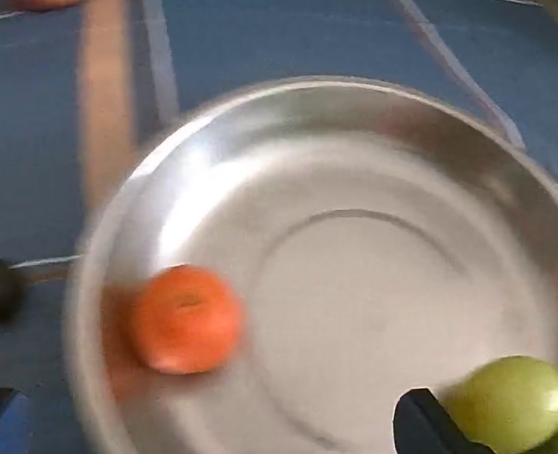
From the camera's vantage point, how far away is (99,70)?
281 mm

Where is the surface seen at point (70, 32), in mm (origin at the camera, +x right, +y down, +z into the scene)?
(-145, -143, 304)

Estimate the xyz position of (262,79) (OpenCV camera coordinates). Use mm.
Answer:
(-8, -91, 290)

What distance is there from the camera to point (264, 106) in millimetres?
251

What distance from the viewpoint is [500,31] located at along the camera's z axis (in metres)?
0.39

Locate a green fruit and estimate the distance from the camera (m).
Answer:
(518,403), 0.164 m

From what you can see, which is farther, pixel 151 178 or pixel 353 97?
pixel 353 97

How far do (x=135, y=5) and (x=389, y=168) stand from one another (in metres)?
0.22

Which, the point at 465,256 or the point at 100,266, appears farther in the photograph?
the point at 465,256

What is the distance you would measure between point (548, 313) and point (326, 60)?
0.21 metres

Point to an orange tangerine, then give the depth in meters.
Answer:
[185, 321], 0.179 meters

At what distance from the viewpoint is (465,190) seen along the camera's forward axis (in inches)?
10.33

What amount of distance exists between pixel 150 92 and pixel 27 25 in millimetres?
140

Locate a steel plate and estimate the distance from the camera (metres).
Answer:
[369, 162], 0.268 metres

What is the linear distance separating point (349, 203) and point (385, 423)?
0.11 m

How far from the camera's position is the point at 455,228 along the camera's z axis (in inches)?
9.99

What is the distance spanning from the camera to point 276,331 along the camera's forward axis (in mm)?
211

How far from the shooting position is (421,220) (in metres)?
0.26

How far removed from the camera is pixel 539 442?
16.2 centimetres

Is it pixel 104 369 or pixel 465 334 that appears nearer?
pixel 104 369
